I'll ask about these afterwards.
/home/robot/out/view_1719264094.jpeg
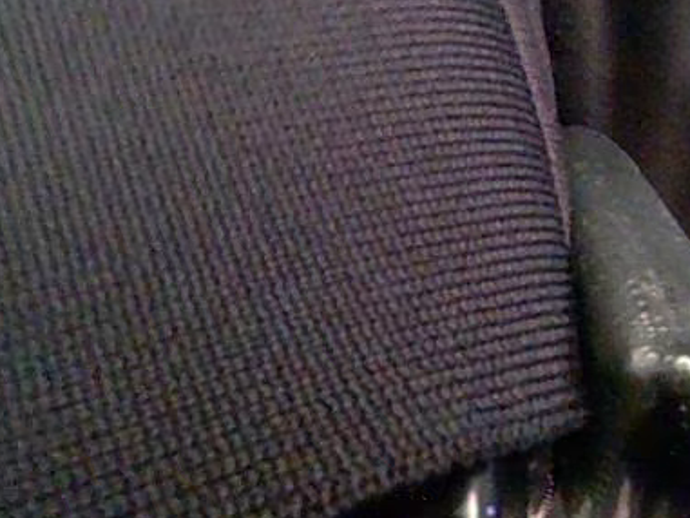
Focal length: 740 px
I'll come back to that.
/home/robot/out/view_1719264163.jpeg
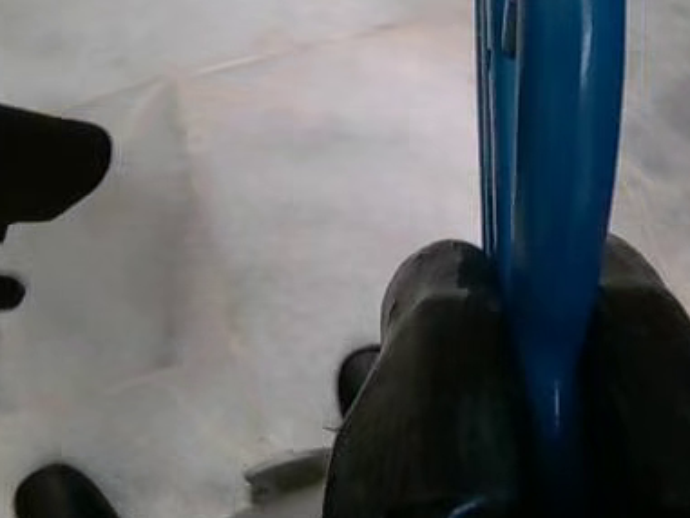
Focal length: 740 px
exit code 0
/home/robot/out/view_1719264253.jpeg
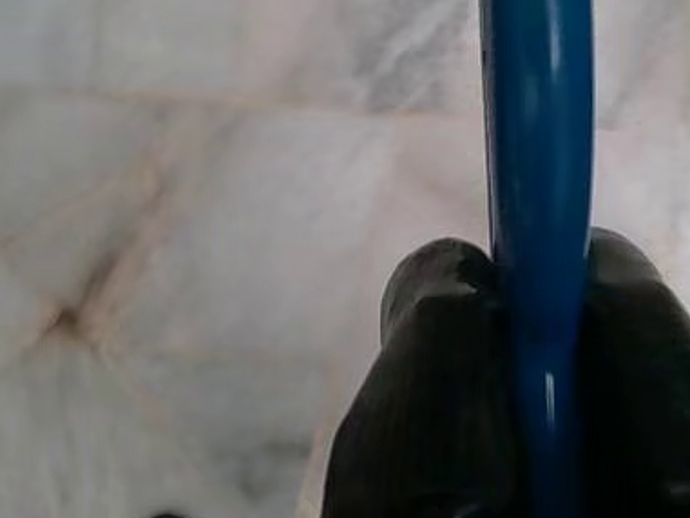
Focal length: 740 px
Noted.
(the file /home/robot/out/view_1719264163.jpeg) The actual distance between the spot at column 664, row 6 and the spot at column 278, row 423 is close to 48.6 centimetres.
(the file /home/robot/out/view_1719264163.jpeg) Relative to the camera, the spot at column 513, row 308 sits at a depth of 6.8 centimetres.
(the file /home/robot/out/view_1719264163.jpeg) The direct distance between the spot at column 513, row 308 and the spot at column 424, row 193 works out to 55.1 centimetres.
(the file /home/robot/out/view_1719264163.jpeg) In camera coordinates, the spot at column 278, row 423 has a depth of 62.8 centimetres.
